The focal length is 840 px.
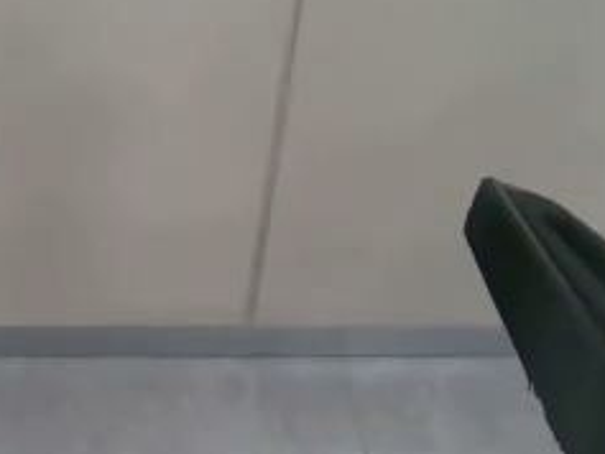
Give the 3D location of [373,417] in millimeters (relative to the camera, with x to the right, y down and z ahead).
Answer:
(69, 199, 907)

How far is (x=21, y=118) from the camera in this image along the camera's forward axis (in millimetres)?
627

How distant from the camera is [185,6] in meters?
0.597

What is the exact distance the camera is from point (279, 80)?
2.149 feet

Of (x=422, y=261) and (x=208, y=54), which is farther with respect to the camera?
(x=422, y=261)

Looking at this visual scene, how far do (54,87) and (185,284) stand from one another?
0.243 m

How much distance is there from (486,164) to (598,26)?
136mm

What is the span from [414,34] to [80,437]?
0.494m

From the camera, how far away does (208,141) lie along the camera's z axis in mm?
679

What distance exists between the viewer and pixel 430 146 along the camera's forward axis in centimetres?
73.1

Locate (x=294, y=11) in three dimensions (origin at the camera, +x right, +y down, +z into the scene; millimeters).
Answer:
(-9, -155, 620)

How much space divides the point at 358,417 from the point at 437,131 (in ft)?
1.100

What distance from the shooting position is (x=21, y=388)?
0.842 m

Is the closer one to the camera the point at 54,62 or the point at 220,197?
the point at 54,62

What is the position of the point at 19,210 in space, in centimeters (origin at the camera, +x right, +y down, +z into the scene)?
(-24.3, -1.5, 68.7)

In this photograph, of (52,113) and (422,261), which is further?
(422,261)

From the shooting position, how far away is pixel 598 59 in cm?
70.6

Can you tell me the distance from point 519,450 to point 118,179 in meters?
0.507

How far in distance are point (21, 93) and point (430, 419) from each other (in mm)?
550

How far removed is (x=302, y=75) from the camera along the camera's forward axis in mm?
659

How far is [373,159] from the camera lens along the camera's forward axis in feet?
2.386
